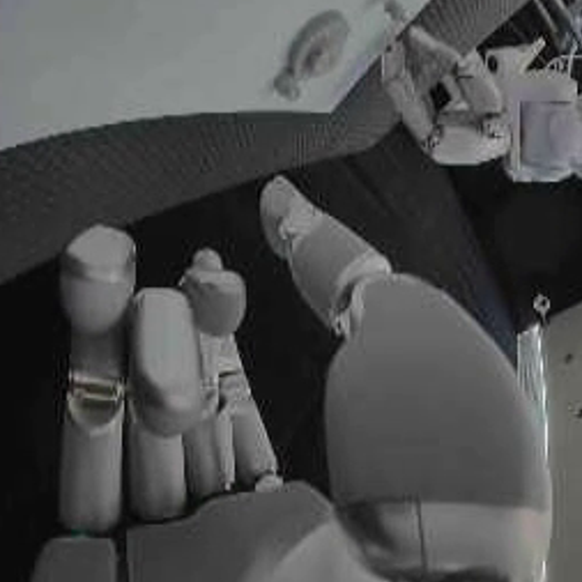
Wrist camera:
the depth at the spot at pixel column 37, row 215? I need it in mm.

about 182 mm

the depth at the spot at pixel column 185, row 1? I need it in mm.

about 137 mm

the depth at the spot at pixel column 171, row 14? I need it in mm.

about 140 mm

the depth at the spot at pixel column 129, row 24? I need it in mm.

about 127 mm

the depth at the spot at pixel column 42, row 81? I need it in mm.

about 114 mm

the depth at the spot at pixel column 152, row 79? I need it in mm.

about 171 mm

